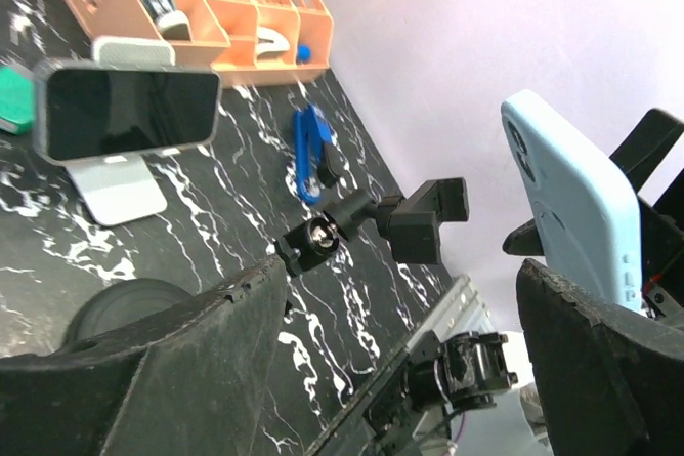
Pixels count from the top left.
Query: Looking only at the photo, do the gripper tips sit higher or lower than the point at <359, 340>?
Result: higher
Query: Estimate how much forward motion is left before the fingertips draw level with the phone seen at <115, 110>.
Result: 0.194m
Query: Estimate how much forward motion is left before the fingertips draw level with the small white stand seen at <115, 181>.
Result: 0.197m
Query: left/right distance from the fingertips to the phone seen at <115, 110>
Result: 0.221m to the left
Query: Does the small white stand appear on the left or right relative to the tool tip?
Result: left
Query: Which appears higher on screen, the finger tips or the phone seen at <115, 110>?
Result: the phone seen at <115, 110>
